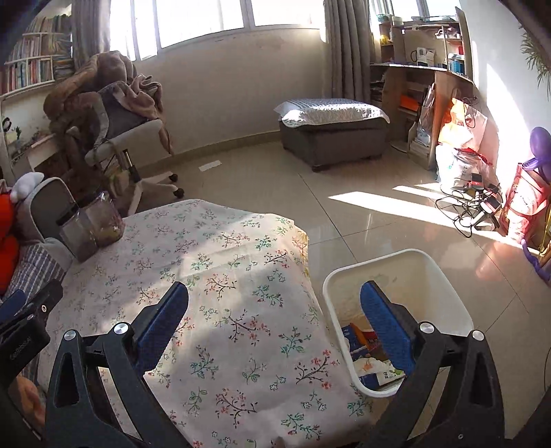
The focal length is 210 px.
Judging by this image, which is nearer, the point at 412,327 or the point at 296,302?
the point at 412,327

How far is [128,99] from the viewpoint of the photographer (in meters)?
0.817

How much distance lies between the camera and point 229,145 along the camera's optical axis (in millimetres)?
1755

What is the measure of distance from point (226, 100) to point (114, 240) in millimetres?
1502

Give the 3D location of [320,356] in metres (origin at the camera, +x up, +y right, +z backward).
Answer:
(-0.162, 0.055, -0.222)

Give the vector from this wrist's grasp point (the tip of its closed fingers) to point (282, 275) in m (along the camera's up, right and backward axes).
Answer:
(-0.042, 0.010, -0.198)

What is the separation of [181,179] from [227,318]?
1377 mm

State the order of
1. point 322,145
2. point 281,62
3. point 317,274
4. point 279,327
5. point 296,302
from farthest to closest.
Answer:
point 281,62 > point 322,145 > point 317,274 > point 296,302 > point 279,327

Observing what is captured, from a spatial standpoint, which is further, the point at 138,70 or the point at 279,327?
the point at 138,70

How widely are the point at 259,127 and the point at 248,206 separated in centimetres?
105.0

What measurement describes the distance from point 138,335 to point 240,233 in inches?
14.88

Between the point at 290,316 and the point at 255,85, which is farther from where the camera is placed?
the point at 255,85

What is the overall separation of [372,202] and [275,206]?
456mm

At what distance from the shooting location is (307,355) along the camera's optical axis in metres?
0.228

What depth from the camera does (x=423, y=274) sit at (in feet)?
1.067

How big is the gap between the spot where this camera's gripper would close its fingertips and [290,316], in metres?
0.171

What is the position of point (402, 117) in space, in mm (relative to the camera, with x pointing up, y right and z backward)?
(945, 1110, -1439)

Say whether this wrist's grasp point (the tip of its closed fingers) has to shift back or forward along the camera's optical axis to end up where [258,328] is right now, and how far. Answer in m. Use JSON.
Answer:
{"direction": "forward", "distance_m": 0.137}

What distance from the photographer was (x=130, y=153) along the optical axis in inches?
61.73

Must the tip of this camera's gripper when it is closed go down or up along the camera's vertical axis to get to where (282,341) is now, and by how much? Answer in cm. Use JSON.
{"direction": "down", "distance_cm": 11.5}

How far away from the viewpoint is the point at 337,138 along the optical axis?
43.44 inches

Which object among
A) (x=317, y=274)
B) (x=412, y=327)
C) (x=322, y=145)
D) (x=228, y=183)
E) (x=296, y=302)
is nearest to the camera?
(x=412, y=327)

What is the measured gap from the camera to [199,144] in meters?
1.715

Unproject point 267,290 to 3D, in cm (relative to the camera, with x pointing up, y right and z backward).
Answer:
(-9.9, -1.3, -31.6)

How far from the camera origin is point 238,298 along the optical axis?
0.314 m

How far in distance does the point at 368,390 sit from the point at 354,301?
8.73 inches

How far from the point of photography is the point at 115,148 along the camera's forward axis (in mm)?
761
